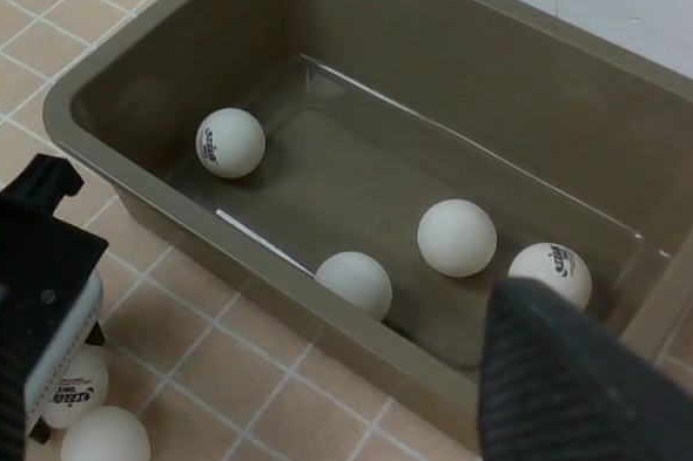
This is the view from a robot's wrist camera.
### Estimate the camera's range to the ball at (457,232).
Somewhere near 0.541 m.

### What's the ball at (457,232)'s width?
0.039 m

